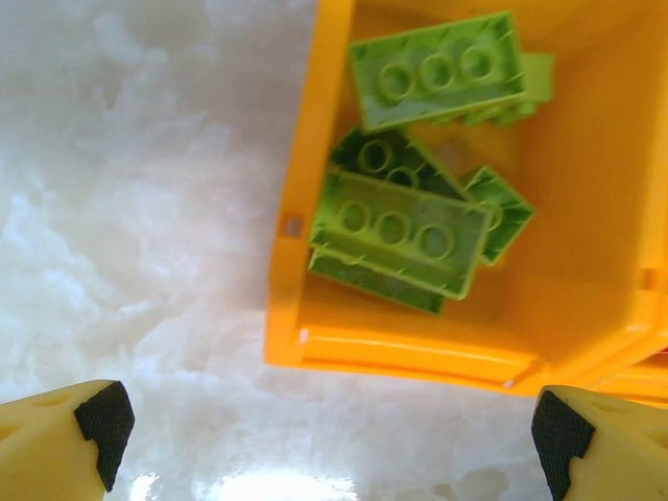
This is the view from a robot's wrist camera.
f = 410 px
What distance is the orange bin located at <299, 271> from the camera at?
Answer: 11.9 centimeters
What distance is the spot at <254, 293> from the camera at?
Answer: 19.4 centimeters
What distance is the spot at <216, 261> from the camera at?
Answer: 19.2 centimeters
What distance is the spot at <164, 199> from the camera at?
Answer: 18.9 centimeters
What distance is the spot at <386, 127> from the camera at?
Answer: 15.4 centimeters
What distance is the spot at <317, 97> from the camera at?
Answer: 11.7 centimeters
